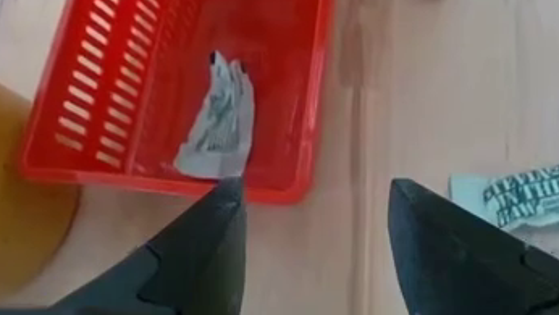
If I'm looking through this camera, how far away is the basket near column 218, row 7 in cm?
25.6 centimeters
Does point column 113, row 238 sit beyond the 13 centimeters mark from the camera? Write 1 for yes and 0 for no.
1
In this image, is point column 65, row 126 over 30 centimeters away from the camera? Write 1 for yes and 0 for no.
0
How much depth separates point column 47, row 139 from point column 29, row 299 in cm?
3.8 centimeters
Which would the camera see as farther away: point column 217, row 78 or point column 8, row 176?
Point column 217, row 78
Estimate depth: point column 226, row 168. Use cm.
22.6 centimeters
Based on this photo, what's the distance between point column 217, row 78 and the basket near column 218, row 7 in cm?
4.6 centimeters
